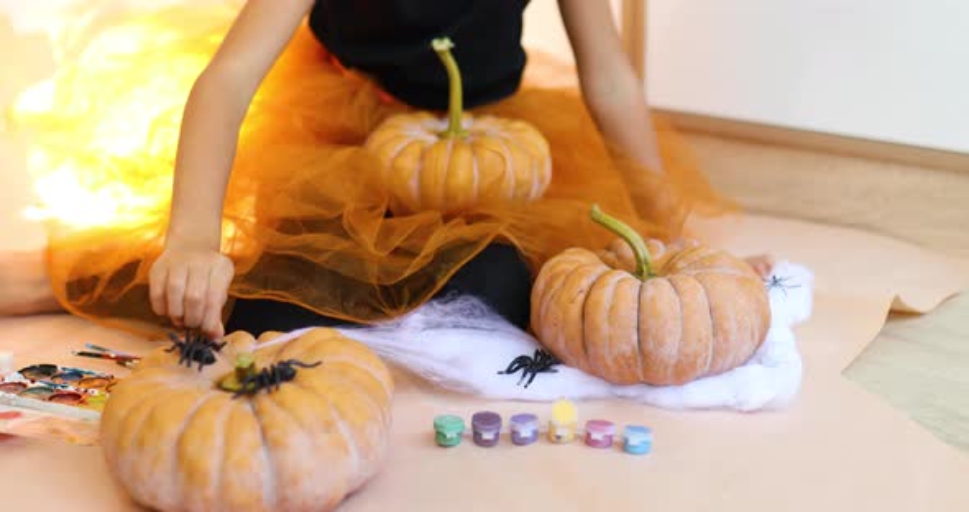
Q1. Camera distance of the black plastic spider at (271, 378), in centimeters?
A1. 147.8 cm

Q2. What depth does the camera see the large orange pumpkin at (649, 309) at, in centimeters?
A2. 164.5 cm

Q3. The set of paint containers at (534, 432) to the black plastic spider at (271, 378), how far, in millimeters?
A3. 265 mm

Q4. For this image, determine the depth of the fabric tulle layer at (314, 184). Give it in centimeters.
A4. 180.4 cm

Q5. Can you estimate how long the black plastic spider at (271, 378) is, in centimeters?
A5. 7.6 cm

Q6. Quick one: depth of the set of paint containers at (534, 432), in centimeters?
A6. 162.2 cm

